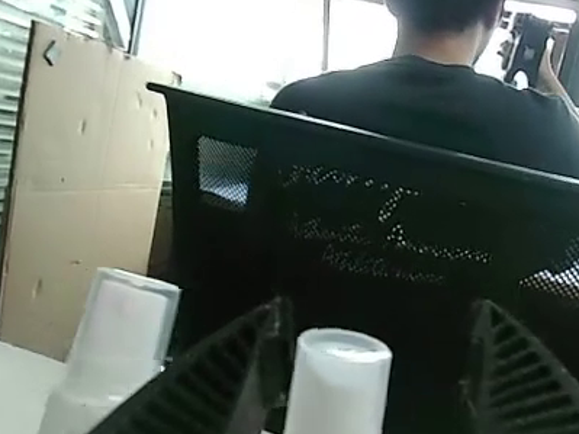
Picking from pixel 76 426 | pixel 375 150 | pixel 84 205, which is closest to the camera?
pixel 76 426

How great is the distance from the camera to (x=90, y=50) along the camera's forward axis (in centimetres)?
99.9

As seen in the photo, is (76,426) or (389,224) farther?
(389,224)

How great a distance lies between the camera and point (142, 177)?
1.19 meters

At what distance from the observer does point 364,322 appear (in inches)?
20.49

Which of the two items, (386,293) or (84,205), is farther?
(84,205)

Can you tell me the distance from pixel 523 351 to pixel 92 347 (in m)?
0.08

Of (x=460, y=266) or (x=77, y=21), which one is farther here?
(x=77, y=21)

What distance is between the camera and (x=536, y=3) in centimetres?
194.6

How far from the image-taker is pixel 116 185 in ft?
3.69

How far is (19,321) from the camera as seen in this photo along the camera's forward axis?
3.184 ft

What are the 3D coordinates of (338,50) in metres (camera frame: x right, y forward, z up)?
(0.163, 2.165, 0.547)

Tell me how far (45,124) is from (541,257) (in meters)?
0.73

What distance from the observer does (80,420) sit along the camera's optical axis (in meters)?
0.13

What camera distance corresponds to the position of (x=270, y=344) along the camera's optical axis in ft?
0.41

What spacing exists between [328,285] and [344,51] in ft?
5.74

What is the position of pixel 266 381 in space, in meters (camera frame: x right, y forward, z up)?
(-0.004, 0.124, -0.031)

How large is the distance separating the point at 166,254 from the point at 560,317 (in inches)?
37.87

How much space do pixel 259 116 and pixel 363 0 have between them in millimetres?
1762

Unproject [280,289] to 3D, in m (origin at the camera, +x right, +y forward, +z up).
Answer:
(-0.007, 0.543, -0.060)

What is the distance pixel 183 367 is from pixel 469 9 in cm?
74.8

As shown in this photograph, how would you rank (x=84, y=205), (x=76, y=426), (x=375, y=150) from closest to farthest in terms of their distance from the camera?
1. (x=76, y=426)
2. (x=375, y=150)
3. (x=84, y=205)

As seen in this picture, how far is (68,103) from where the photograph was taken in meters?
0.98
